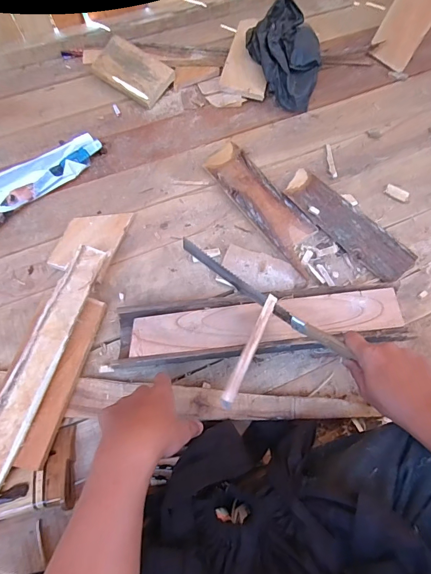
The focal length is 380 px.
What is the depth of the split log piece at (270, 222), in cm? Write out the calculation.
Edge pixels: (213, 154), (343, 284)
Actual size ≈ 32.7 cm
Size in the image = √((343 − 213)² + (284 − 154)²) = 184 px
Distance = focal length × actual size / size in the image = 380 × 32.7 / 184 = 67.5 cm
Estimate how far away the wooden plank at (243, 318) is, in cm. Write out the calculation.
Edge pixels: (131, 338), (399, 306)
Actual size ≈ 38.4 cm
Size in the image = √((399 − 131)² + (338 − 306)²) = 270 px
Distance = focal length × actual size / size in the image = 380 × 38.4 / 270 = 54.0 cm
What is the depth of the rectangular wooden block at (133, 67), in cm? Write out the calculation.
Edge pixels: (100, 50), (165, 92)
Actual size ≈ 16.0 cm
Size in the image = √((165 − 100)² + (92 − 50)²) = 77 px
Distance = focal length × actual size / size in the image = 380 × 16.0 / 77 = 79.0 cm
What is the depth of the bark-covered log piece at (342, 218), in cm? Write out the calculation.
Edge pixels: (290, 181), (404, 273)
Actual size ≈ 25.3 cm
Size in the image = √((404 − 290)² + (273 − 181)²) = 146 px
Distance = focal length × actual size / size in the image = 380 × 25.3 / 146 = 65.8 cm
